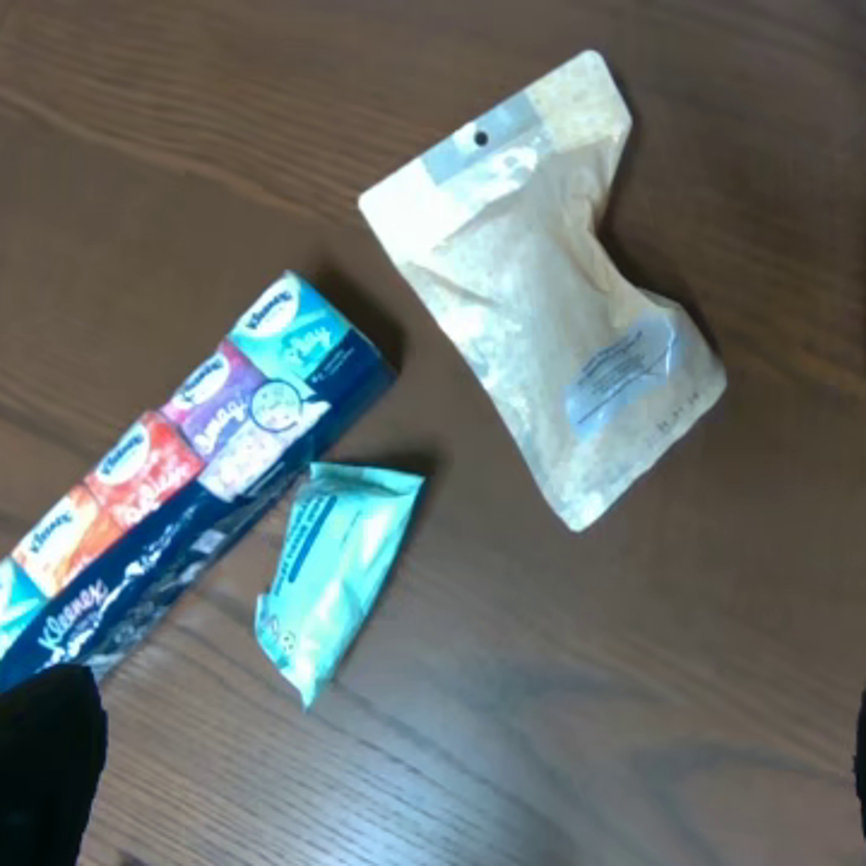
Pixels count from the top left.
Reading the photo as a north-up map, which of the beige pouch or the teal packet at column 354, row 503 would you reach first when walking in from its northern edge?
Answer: The beige pouch.
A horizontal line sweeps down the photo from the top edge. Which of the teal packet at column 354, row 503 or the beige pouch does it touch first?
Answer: The beige pouch.
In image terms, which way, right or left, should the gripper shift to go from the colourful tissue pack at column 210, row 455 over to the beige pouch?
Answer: Right.
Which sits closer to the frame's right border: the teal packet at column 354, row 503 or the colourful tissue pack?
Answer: The teal packet.
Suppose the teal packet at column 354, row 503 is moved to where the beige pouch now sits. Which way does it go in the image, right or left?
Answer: Right.
